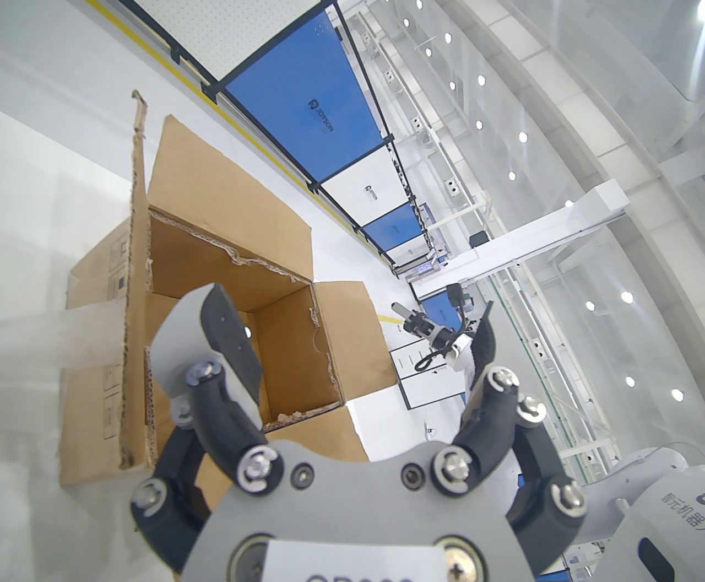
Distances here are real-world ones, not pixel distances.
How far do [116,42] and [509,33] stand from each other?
6289 millimetres

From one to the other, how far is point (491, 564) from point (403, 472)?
0.075 ft

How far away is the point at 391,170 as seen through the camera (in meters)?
3.434

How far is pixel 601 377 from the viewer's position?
521.5 cm

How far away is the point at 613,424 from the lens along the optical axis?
16.370 feet

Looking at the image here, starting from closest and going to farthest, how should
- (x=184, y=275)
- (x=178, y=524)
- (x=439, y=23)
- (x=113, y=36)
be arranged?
(x=178, y=524), (x=184, y=275), (x=113, y=36), (x=439, y=23)

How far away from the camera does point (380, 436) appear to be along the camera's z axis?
2.253m

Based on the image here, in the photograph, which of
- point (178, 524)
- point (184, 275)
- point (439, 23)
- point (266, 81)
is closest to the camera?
point (178, 524)

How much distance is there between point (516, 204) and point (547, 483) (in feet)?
23.105

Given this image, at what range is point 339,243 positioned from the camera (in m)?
3.490

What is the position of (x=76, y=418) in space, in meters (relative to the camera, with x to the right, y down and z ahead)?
(-0.257, 0.115, 0.220)

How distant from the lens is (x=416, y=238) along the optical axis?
539.5cm

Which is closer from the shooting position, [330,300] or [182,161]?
[182,161]

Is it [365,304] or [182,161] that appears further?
[365,304]

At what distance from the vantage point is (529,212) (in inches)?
223.96

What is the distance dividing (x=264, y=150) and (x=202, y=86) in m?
0.678

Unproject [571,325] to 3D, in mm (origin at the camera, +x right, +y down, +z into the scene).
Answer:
(4693, 748, 5601)

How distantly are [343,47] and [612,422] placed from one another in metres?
7.701

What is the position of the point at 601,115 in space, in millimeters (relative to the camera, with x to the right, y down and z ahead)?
(3987, -2881, 3908)

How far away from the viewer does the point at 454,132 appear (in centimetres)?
634.7

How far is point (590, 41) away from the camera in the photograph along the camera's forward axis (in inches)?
131.12

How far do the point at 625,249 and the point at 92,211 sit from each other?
6.269 m

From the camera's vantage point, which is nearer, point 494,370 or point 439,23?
point 494,370
